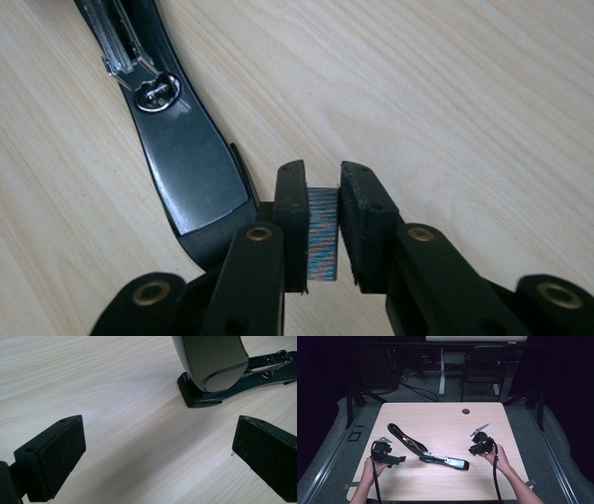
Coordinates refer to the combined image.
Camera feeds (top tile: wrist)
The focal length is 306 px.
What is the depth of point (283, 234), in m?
0.073
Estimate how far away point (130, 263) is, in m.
0.174
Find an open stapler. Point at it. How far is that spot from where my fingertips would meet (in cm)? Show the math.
Where the fingertips would meet: at (320, 185), depth ≈ 11.2 cm
Open stapler: at (186, 168), depth ≈ 16.7 cm
Ahead = object depth - fingertip depth = 16.7 - 11.2 = 5.5 cm
Right of the fingertips ≈ -6.9 cm
Down from the fingertips ≈ -0.6 cm
Straight-line distance = sqrt(ahead^2 + right^2 + down^2) = sqrt(5.5^2 + (-6.9)^2 + (-0.6)^2) = 8.8 cm
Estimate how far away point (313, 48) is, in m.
0.194
